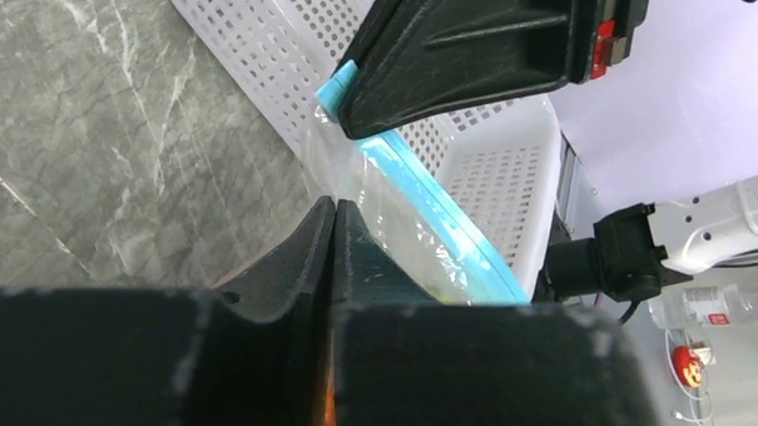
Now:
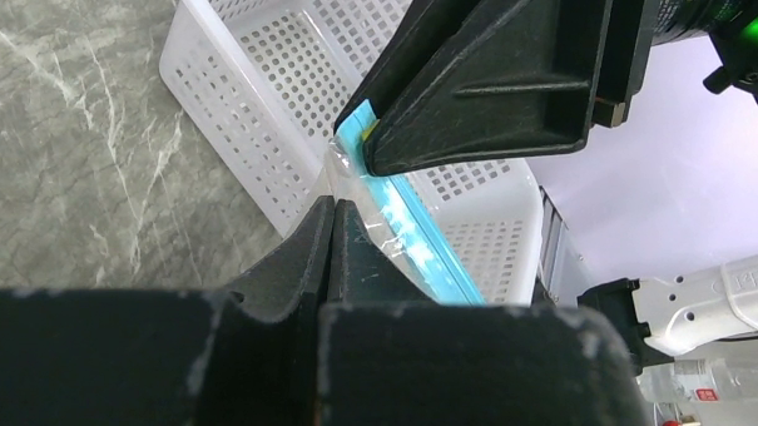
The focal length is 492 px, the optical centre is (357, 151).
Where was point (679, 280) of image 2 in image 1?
[695, 200]
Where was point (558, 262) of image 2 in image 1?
[572, 195]
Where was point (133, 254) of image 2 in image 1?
[156, 177]
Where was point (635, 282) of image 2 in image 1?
[651, 206]
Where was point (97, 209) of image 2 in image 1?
[117, 132]
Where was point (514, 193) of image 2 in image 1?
[531, 119]
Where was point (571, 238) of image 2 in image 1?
[585, 172]
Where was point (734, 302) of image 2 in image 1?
[751, 219]
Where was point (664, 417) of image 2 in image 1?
[675, 343]
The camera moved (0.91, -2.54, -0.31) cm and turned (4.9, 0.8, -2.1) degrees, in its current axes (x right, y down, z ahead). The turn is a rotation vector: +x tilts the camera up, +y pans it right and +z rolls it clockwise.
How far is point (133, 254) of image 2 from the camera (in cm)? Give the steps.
In image 1: (156, 177)
Lens distortion: small
Corrected for the turn = (156, 177) rotated by (-4.9, -0.8, 2.1) degrees = (145, 212)
Shift in y = 212 − 254 = -42 px
Pixels from centre = 212 − 151 = 61 px
Depth = (focal length × move down − pixels from centre × move ahead) ÷ shift = (492 × (-2.54) − 61 × (-0.31)) ÷ (-42) = (-1249.68 − (-18.91)) ÷ (-42) = -1230.77 ÷ (-42) = 29.3 cm
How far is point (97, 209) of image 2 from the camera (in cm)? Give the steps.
In image 1: (117, 132)
Lens distortion: small
Corrected for the turn = (117, 132) rotated by (-4.9, -0.8, 2.1) degrees = (109, 165)
Shift in y = 165 − 209 = -44 px
Pixels from centre = 165 − 151 = 14 px
Depth = (focal length × move down − pixels from centre × move ahead) ÷ shift = (492 × (-2.54) − 14 × (-0.31)) ÷ (-44) = (-1249.68 − (-4.34)) ÷ (-44) = -1245.34 ÷ (-44) = 28.3 cm
